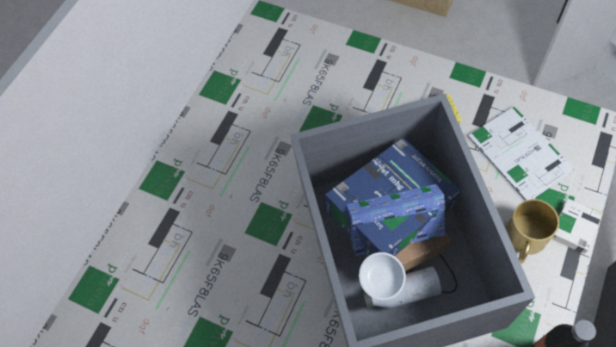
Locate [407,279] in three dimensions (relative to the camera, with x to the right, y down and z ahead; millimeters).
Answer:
(186, 198, 1132)

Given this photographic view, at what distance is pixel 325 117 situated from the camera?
137.3cm

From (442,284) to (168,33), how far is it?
2.460 ft

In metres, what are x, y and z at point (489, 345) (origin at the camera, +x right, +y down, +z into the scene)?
(0.337, 0.320, 1.121)

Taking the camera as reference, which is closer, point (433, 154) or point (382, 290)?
point (382, 290)

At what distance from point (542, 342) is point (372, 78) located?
68.6cm

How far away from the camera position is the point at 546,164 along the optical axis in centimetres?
126.1

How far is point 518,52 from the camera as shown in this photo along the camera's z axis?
7.900ft

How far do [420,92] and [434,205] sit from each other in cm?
38.5

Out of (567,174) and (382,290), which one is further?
(567,174)

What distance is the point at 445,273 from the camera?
46.68 inches

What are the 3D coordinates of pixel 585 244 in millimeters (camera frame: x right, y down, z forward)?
(541, 139, 1161)

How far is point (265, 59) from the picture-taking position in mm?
1460

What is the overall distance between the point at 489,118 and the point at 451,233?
293 mm

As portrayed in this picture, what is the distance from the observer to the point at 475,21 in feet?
8.195

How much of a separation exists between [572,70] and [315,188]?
1482 mm

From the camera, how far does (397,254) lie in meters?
1.108

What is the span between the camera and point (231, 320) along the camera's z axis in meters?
1.188

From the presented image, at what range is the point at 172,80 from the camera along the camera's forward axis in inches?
52.30

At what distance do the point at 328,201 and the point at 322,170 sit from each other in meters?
0.136
